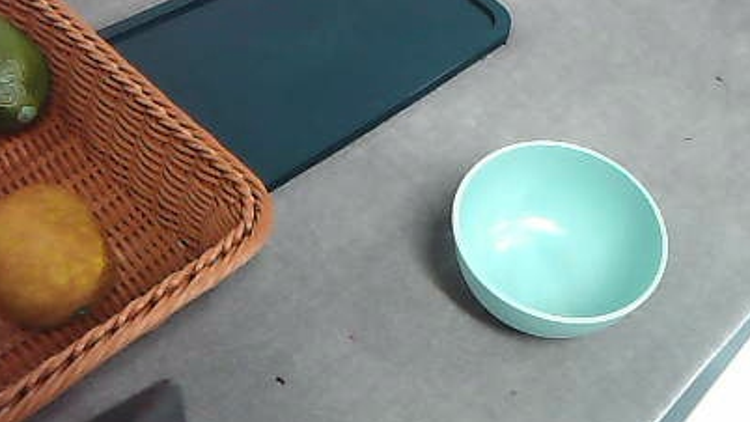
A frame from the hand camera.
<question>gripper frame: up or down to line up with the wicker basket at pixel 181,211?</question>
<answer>down</answer>
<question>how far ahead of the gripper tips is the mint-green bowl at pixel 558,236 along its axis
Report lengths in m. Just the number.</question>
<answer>0.367</answer>
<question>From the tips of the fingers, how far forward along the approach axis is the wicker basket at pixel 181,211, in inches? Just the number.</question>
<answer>12.6</answer>
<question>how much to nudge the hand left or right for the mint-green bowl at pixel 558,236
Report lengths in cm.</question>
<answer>3.4 to the right</answer>
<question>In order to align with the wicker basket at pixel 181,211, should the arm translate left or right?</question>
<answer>left</answer>
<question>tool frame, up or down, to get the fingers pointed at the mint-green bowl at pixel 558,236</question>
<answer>down</answer>
